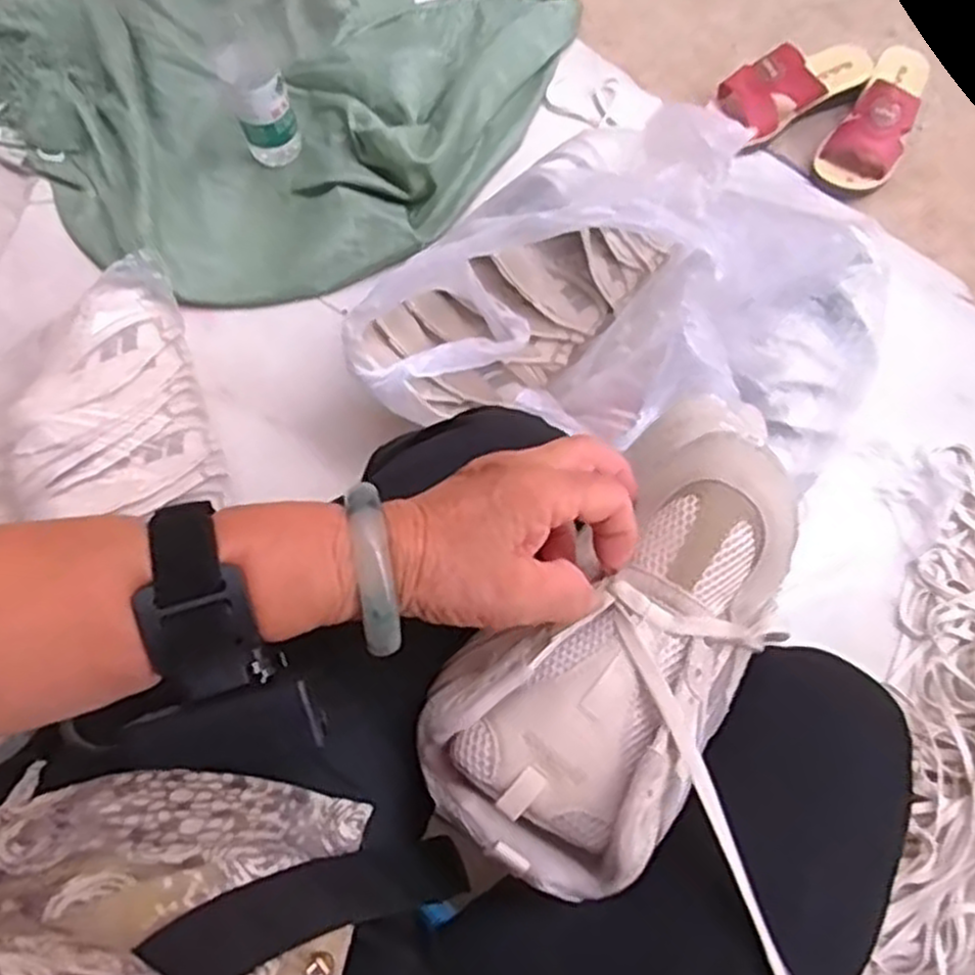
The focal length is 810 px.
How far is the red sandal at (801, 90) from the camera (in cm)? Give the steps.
Opposite edges: (730, 118), (854, 45)
Physical size: about 17.5 cm
Apparent size = sqrt((854 - 730)^2 + (118 - 45)^2) = 144 px
Distance = focal length * physical size / apparent size = 810 * 17.5 / 144 = 98.4 cm
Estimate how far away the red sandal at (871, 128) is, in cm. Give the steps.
Opposite edges: (924, 55), (835, 189)
Physical size: about 19.3 cm
Apparent size = sqrt((924 - 835)^2 + (189 - 55)^2) = 161 px
Distance = focal length * physical size / apparent size = 810 * 19.3 / 161 = 97.1 cm
